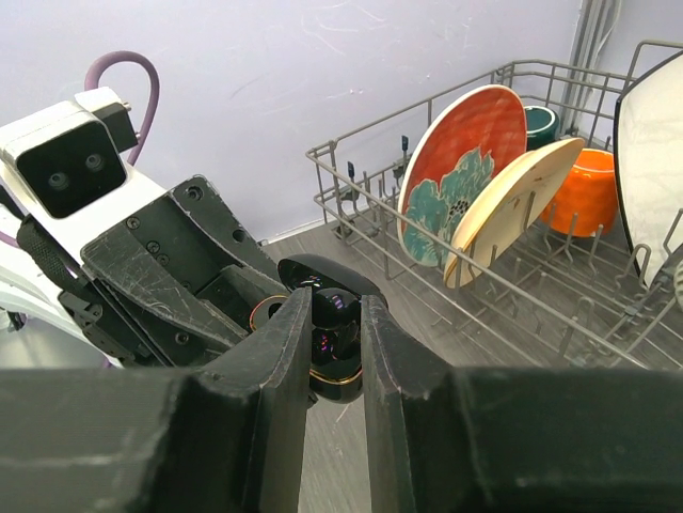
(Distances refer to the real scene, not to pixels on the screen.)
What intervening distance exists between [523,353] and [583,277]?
5.61 inches

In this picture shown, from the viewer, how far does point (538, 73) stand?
710 millimetres

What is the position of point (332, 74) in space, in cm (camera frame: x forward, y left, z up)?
(60.9, 1.6, 26.5)

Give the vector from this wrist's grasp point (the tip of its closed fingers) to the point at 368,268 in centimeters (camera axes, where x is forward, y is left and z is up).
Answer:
(44.7, -3.9, 0.0)

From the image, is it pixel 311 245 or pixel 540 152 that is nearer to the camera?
pixel 540 152

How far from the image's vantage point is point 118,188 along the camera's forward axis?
21.5 centimetres

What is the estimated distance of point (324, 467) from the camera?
411 mm

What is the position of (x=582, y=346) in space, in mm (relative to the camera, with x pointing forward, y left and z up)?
(453, -262, -99)

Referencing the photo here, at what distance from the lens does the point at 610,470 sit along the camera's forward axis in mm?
30

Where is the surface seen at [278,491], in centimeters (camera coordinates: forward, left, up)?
(7.9, 1.2, -4.5)

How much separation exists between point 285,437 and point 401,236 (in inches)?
14.70

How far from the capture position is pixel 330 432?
0.44 metres

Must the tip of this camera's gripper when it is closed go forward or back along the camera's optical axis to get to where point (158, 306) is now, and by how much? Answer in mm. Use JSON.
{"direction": "forward", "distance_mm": 31}

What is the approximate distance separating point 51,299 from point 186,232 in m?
0.20

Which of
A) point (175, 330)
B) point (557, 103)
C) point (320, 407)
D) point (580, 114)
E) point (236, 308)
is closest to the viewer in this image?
point (175, 330)

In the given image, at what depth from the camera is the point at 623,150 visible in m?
0.40

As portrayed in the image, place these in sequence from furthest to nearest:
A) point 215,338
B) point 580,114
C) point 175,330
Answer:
1. point 580,114
2. point 175,330
3. point 215,338

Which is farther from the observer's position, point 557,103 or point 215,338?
point 557,103

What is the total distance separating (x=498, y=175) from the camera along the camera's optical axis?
1.241 feet

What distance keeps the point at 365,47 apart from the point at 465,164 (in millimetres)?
253

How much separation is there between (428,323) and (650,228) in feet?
0.86

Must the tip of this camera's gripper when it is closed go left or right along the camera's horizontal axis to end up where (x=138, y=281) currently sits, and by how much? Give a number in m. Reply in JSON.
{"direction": "left", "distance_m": 0.088}

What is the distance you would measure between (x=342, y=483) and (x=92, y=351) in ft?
1.25

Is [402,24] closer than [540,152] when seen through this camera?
No

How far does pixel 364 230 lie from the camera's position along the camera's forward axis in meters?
0.65

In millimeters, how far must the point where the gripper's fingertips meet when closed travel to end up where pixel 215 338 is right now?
59

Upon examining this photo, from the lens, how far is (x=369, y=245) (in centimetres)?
63.1
